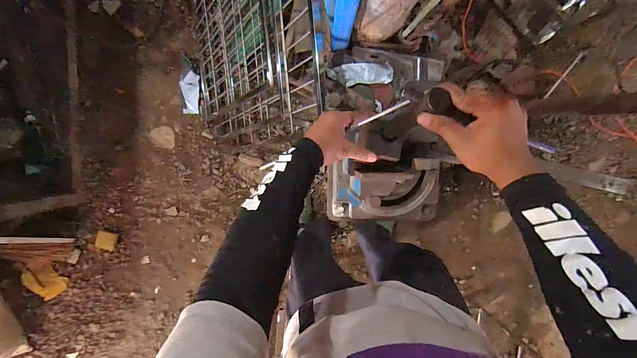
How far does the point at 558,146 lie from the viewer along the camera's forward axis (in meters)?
1.342

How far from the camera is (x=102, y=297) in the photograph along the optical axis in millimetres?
1284

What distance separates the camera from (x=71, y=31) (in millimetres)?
1189

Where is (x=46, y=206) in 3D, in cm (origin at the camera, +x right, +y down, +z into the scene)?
(-106.4, 10.7, 115.1)

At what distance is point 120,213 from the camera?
4.291 feet

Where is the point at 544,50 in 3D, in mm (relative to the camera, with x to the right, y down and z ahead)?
(921, -523, 1195)

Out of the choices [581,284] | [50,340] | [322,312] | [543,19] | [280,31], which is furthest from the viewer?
[50,340]

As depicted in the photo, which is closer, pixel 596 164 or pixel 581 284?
pixel 581 284

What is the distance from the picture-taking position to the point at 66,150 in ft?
3.877

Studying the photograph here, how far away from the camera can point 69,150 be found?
3.903 ft

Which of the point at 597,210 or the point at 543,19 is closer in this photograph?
the point at 543,19

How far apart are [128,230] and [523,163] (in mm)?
1454

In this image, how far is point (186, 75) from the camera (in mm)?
1244

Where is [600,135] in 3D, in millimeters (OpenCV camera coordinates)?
(1276, -199, 1329)

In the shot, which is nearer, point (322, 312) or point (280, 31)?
point (322, 312)

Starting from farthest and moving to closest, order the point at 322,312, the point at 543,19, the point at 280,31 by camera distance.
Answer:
1. the point at 543,19
2. the point at 280,31
3. the point at 322,312

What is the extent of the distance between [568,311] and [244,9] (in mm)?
1004

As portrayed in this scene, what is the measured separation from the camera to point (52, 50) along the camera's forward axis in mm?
1180

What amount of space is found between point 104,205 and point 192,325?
1326 millimetres

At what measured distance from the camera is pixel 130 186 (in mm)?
1304

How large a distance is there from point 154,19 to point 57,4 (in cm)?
35.5

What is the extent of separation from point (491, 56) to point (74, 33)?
1.713 metres

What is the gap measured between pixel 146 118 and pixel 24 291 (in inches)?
34.12
